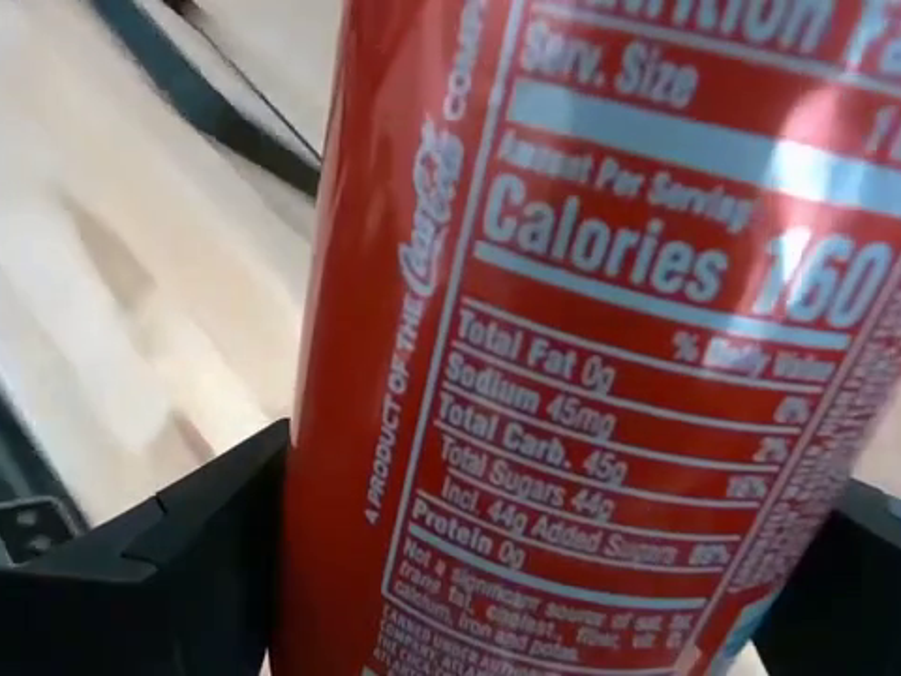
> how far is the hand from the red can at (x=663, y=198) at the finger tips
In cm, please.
6.8 cm.
